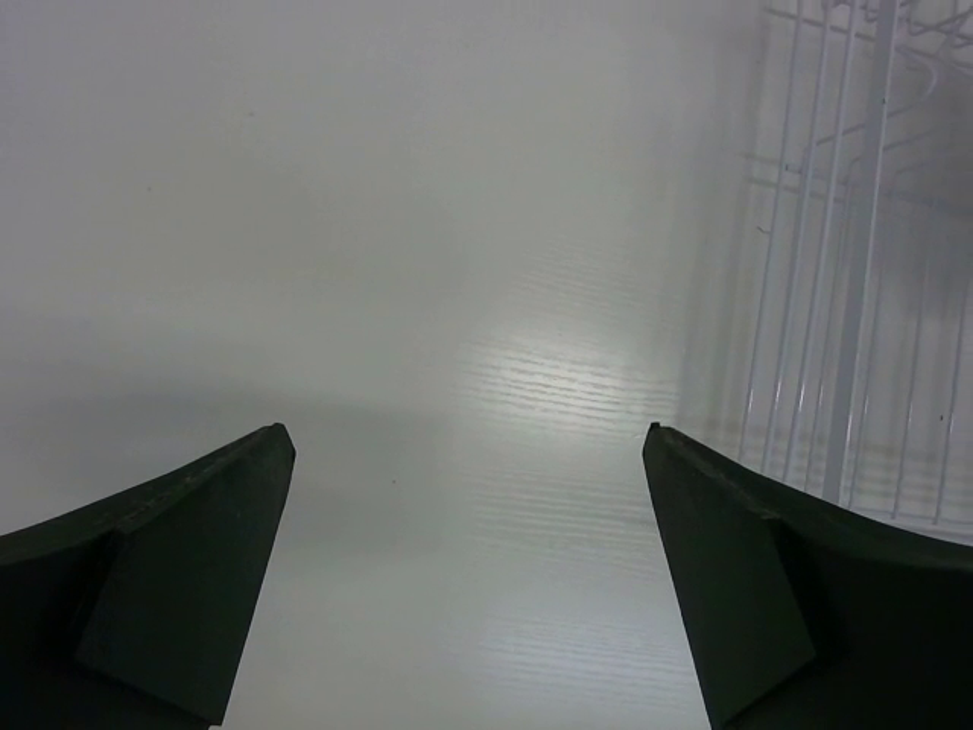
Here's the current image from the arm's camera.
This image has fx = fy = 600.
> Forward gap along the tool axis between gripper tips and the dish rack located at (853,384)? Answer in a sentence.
Looking down the gripper's axis, the fingertips are behind the dish rack located at (853,384) by 148 mm.
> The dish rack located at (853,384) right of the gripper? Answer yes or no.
Yes
